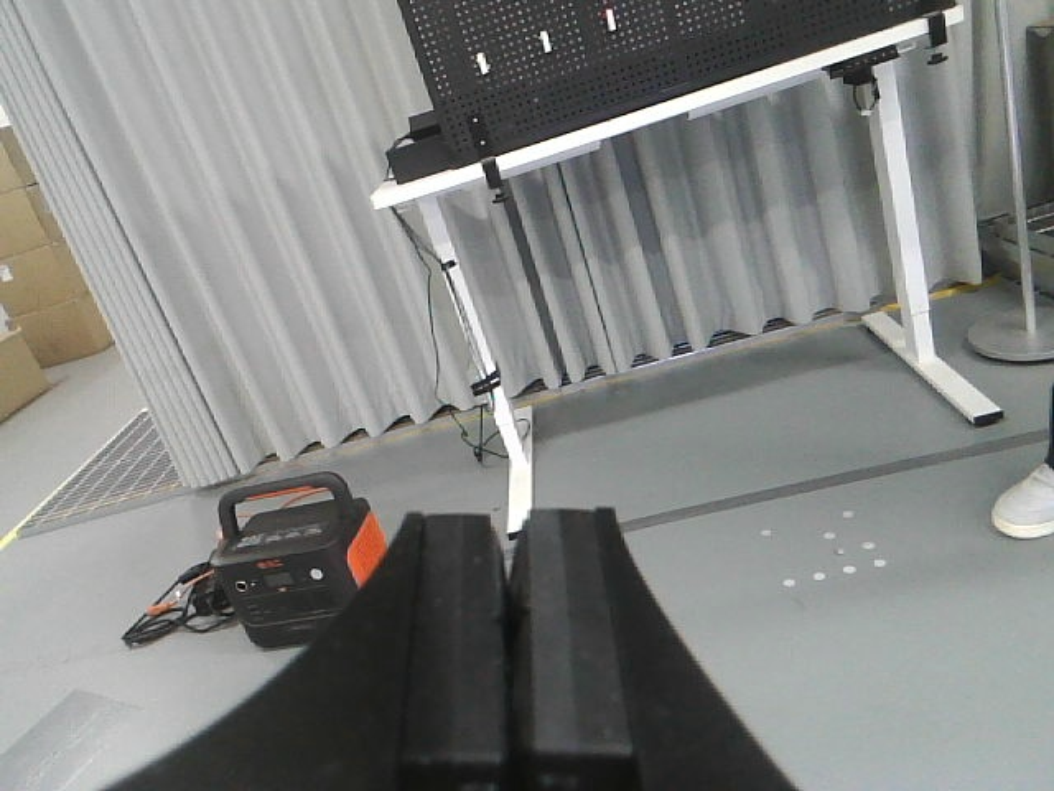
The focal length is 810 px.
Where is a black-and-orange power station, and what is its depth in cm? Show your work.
Position in the image: (293, 562)
Edge pixels: (224, 592), (369, 508)
Span in pixels = sqrt((369 - 224)^2 + (592 - 508)^2) = 168 px
True span: about 33.5 cm
Depth = focal length * true span / span in pixels = 810 * 33.5 / 168 = 161.5 cm
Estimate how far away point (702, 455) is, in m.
1.957
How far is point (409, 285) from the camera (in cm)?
246.0
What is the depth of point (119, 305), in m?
2.455
